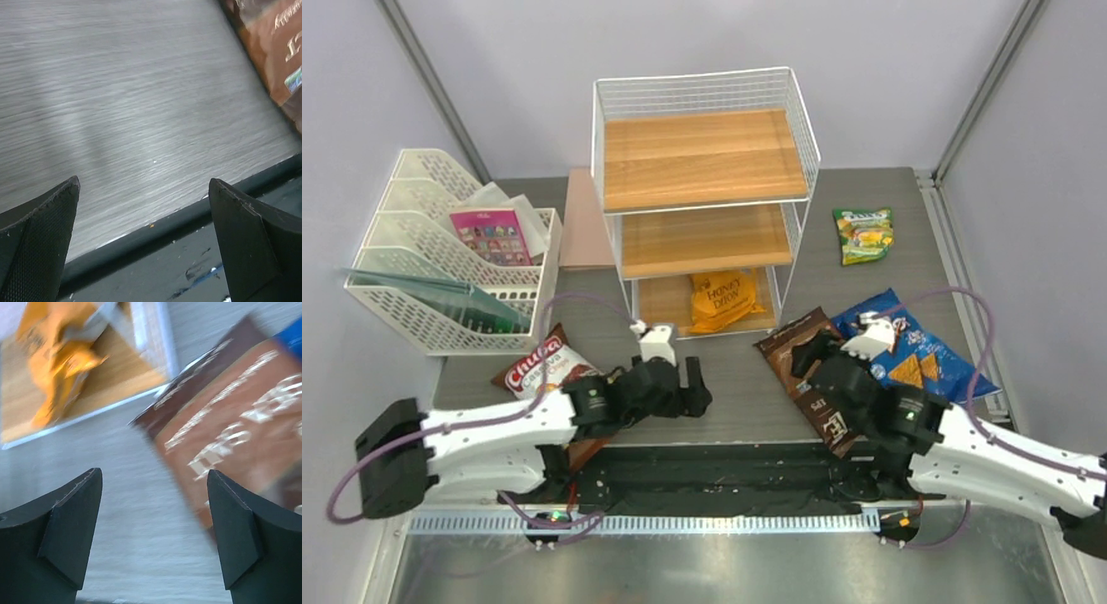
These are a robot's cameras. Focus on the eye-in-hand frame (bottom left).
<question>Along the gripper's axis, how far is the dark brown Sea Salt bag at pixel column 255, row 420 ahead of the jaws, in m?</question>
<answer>It's 0.069 m.</answer>
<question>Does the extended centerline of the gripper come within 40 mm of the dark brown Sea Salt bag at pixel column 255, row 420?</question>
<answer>no</answer>
